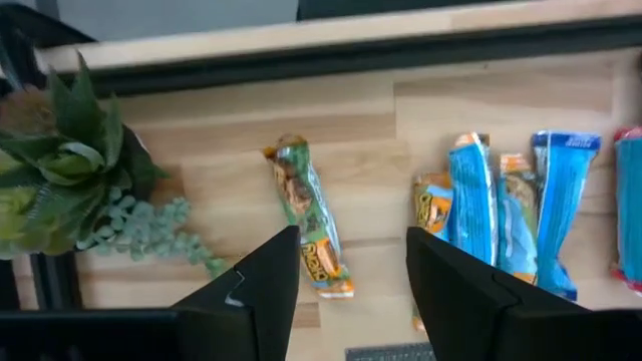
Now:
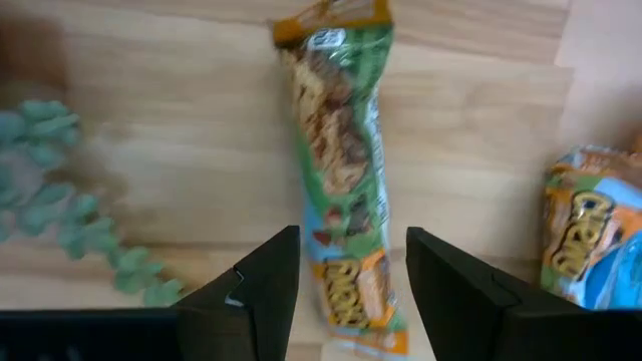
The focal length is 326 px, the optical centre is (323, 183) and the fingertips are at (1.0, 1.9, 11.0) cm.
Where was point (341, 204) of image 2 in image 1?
[303, 218]
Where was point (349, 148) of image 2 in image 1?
[301, 194]
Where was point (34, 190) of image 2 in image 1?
[174, 236]
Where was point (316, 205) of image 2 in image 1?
[290, 221]
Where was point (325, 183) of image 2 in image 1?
[293, 210]
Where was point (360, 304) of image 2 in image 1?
[321, 266]
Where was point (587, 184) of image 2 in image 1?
[424, 189]
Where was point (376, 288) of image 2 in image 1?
[327, 256]
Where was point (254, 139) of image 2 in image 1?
[262, 197]
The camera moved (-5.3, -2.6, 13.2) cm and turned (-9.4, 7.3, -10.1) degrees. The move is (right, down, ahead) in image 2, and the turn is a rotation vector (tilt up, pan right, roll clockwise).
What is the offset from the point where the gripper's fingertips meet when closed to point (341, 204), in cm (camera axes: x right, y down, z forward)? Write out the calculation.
Same point in image 1: (303, 218)
Lens distortion: small
Without the rotation = (303, 218) rotated by (9.4, -7.3, 10.1) degrees = (260, 157)
Parallax in x = 260 - 341 = -81 px
Pixels from centre = 260 - 323 = -63 px
Depth = (focal length * move right - pixels from centre * move ahead) / parallax = (326 * (-5.3) - (-63) * 13.2) / (-81) = (-1727.8 - (-831.6)) / (-81) = -896.2 / (-81) = 11.1 cm
Right of the camera = (x - centre x) * depth / focal length = (341 - 323) * 11.1 / 326 = 0.6 cm
Down from the camera = (y - centre y) * depth / focal length = (204 - 183) * 11.1 / 326 = 0.7 cm
Offset = (right, down, depth) - fingertips = (0.6, 0.7, 11.1) - (1.0, 1.9, 11.0) = (-0.4, -1.2, 0.1) cm
Between the fingers? maybe
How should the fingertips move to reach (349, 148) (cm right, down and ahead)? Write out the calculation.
Same point in image 1: (301, 194)
Lens distortion: small
Without the rotation = (301, 194) rotated by (9.4, -7.3, 10.1) degrees = (262, 132)
Parallax in x = 262 - 349 = -87 px
Pixels from centre = 262 - 323 = -61 px
Depth = (focal length * move right - pixels from centre * move ahead) / parallax = (326 * (-5.3) - (-61) * 13.2) / (-87) = (-1727.8 - (-805.2)) / (-87) = -922.6 / (-87) = 10.6 cm
Right of the camera = (x - centre x) * depth / focal length = (349 - 323) * 10.6 / 326 = 0.8 cm
Down from the camera = (y - centre y) * depth / focal length = (148 - 183) * 10.6 / 326 = -1.1 cm
Offset = (right, down, depth) - fingertips = (0.8, -1.1, 10.6) - (1.0, 1.9, 11.0) = (-0.2, -3.0, -0.4) cm
Between the fingers? no
